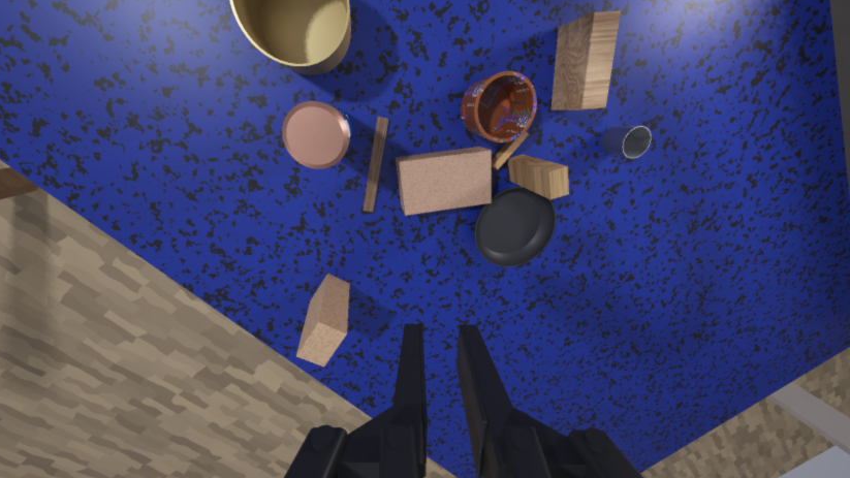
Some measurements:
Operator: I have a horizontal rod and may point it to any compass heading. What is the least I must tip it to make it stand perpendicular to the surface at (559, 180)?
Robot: Approximately 90°.
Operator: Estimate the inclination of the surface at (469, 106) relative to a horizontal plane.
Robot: Approximately 87°.
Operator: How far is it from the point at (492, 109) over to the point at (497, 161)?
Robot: Approximately 6.3 cm.
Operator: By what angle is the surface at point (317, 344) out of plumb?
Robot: Approximately 90°.
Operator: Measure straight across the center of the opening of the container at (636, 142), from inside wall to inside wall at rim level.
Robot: Approximately 3.7 cm.
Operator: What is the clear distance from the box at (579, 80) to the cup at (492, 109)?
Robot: Approximately 5.3 cm.
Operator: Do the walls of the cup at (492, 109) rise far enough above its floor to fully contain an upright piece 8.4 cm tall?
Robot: No.
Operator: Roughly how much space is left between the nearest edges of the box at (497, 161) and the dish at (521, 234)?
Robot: Approximately 2.8 cm.
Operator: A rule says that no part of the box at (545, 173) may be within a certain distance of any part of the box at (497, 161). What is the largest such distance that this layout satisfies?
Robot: Approximately 0.6 cm.
